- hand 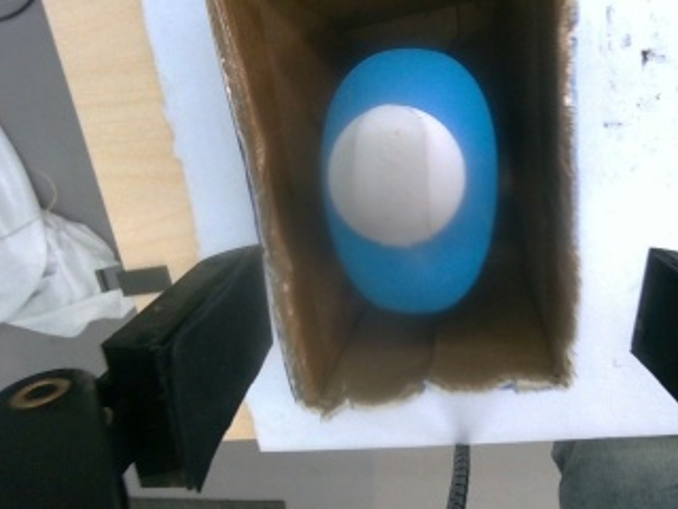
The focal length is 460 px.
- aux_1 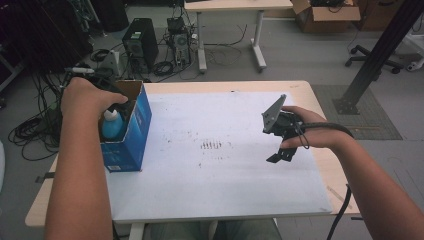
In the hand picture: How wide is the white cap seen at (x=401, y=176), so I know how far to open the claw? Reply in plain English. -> Around 32 mm, I'd say.
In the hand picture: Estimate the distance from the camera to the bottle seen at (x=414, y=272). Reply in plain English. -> Depth: 138 mm.
